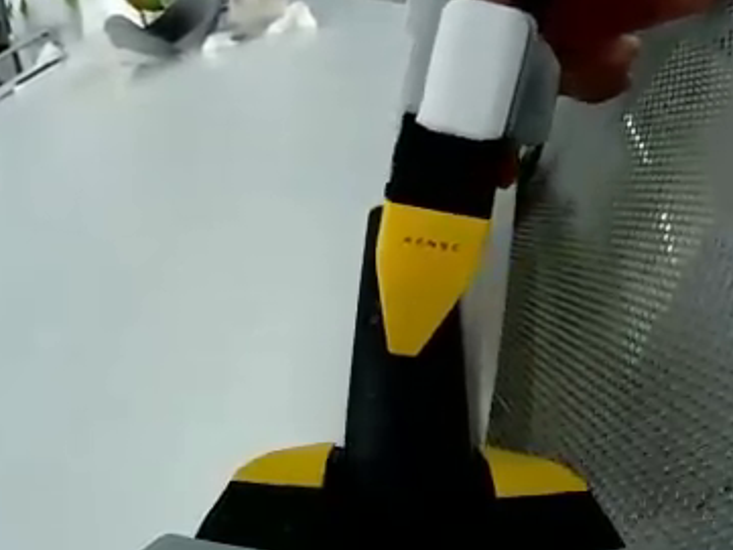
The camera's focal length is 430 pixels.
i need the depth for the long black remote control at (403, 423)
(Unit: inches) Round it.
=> 4 inches
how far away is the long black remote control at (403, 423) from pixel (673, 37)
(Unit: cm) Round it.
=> 19 centimeters
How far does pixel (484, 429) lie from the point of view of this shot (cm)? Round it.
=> 14 centimeters
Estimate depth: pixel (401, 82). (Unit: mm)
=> 340 millimeters
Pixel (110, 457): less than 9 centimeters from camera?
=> no
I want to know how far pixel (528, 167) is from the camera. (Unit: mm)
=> 239 millimeters
